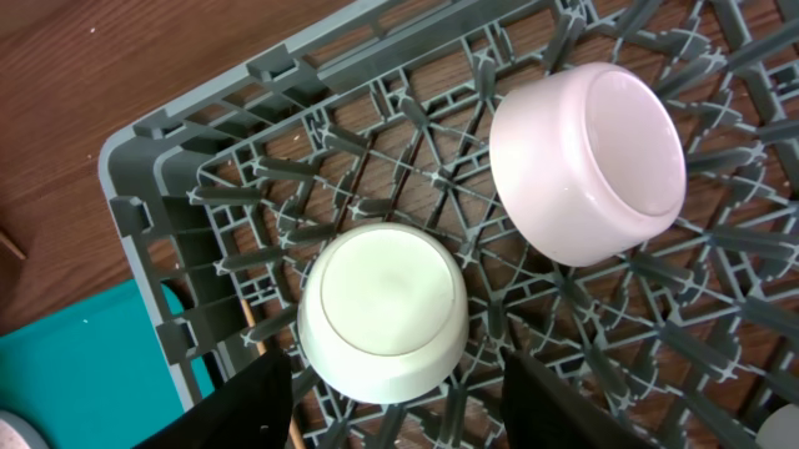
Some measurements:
If this image were projected onto a see-through screen, is the white cup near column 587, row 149 on the left or right for viewers behind the screen?
1) left
2) right
Answer: 1
If I pad the canvas so the white cup ends up centred, which side needs the extra padding, left or right?
1) right
2) left
Answer: 1
